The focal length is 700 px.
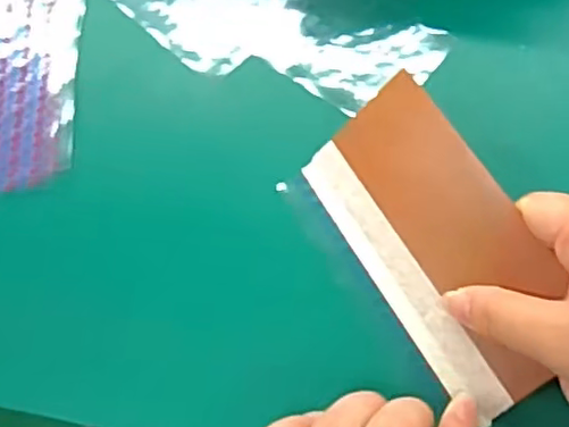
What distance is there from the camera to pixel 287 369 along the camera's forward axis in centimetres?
29.1

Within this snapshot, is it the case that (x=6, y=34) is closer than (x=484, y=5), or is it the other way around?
(x=484, y=5)

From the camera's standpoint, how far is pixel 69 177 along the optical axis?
1.085 feet

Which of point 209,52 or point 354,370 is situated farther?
point 209,52

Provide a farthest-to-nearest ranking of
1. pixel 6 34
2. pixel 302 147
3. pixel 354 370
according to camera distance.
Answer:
pixel 6 34 → pixel 302 147 → pixel 354 370

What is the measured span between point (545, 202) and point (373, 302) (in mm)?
83

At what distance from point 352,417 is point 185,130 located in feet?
0.518

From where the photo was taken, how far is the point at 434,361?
277 mm

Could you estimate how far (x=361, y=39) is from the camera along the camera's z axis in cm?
33.8

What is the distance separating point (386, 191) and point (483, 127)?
5.2cm

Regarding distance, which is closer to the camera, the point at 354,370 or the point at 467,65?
the point at 354,370

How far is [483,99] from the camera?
306mm

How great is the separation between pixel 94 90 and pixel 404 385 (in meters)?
0.198

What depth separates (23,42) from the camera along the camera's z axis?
36.7 centimetres

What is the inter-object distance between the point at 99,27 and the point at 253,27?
3.01 inches

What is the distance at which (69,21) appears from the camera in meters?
0.367

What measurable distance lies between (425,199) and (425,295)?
0.130ft

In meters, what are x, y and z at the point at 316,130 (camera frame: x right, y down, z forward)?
(0.015, -0.038, 0.320)

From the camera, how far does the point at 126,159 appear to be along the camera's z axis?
0.329m

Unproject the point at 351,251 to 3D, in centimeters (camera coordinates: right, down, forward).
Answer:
(2.9, 1.6, 29.8)

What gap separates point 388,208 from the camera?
0.295 m

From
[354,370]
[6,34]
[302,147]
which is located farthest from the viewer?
[6,34]

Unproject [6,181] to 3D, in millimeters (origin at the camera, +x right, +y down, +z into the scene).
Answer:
(-122, -15, 336)
